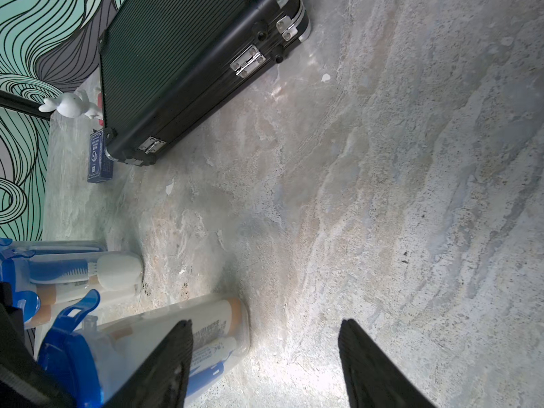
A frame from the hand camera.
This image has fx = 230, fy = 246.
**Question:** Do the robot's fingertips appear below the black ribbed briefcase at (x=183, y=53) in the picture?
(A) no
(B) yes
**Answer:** B

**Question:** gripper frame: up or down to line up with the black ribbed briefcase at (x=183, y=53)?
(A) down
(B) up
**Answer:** B

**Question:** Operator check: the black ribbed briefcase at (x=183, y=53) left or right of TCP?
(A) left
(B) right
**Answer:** A

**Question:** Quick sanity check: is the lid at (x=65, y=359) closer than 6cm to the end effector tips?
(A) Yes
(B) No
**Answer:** B

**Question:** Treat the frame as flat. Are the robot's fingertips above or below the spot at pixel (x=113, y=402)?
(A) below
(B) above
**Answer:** B

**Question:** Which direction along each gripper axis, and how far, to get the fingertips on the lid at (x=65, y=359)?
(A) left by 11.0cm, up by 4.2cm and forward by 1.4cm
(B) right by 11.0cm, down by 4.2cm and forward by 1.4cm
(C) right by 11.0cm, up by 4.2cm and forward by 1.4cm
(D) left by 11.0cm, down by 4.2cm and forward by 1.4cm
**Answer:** D

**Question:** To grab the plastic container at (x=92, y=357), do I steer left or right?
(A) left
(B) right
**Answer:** A

